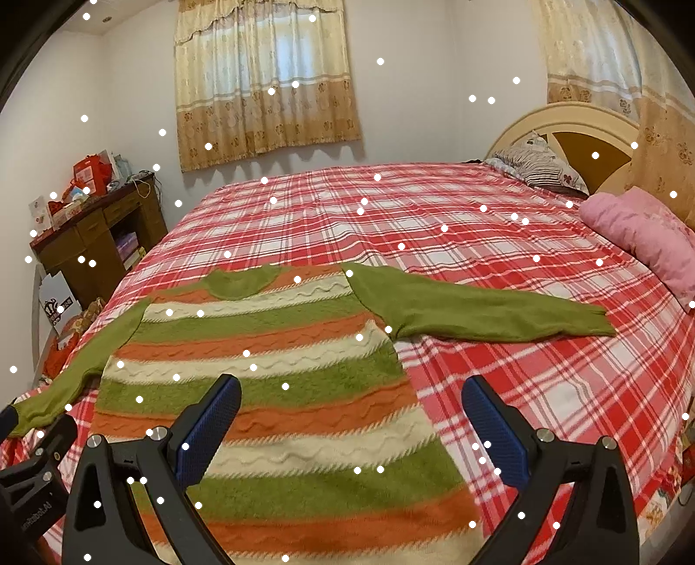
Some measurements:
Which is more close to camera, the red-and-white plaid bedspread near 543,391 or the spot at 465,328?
The red-and-white plaid bedspread near 543,391.

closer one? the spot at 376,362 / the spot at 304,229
The spot at 376,362.

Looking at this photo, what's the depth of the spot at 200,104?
144.8 cm.

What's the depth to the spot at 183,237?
66.5 cm.

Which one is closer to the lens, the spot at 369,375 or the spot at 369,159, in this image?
The spot at 369,375.

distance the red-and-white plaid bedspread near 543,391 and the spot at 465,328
12.4 cm.

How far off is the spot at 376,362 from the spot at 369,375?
1.8 cm.

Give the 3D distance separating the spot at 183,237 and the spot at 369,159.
183.2 cm.

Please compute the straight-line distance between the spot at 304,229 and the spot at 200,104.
194.8 cm.

